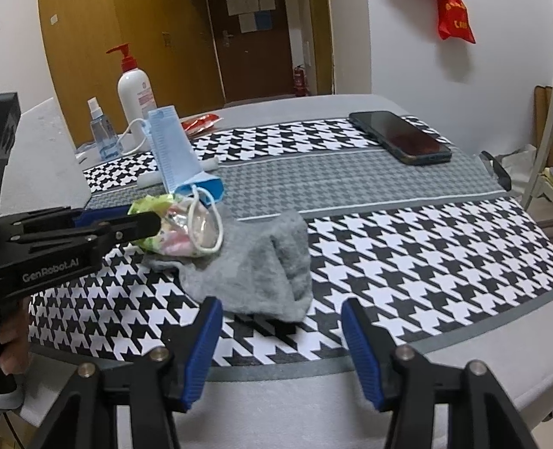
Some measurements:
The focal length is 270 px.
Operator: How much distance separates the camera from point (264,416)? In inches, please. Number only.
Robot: 4.1
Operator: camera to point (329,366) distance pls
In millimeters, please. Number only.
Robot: 120
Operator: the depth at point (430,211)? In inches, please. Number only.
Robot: 7.9
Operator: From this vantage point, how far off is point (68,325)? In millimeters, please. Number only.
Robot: 152
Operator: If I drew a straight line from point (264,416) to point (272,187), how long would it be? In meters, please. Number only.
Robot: 0.198
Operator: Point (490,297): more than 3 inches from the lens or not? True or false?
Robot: True.
